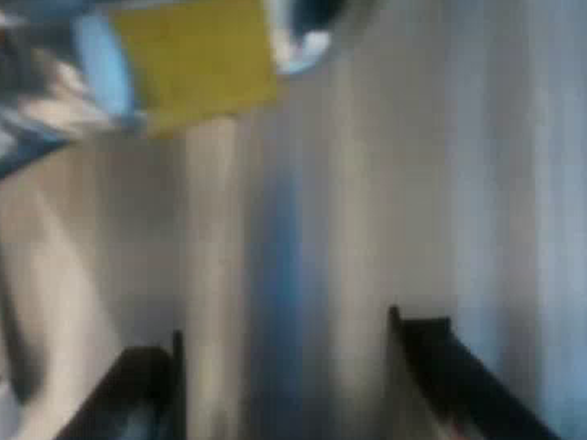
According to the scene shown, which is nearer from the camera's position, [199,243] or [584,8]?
[584,8]

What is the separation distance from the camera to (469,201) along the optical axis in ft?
0.60

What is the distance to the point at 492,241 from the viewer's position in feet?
0.61

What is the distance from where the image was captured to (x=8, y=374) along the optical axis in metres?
0.23

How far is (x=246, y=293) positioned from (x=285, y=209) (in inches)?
0.90

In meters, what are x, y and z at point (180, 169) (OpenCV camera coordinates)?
(-0.022, -0.010, 0.190)

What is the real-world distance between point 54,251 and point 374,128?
0.07m

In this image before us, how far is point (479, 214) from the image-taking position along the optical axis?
0.603ft

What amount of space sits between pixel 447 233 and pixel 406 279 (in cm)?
1.3

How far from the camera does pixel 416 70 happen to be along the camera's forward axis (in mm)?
173

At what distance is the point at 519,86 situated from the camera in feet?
0.56

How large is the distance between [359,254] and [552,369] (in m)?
0.04

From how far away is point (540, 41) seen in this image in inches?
6.57

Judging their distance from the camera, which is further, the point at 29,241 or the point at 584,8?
the point at 29,241

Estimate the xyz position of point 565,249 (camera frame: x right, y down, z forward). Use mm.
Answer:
(50, 5, 184)

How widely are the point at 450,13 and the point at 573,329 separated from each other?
67 millimetres

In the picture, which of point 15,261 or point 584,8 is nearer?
point 584,8

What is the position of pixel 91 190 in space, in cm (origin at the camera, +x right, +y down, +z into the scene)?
(-4.1, -0.6, 19.7)

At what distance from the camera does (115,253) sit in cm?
20.4

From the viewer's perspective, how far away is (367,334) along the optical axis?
0.20 m

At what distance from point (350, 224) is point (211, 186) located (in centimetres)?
2.8
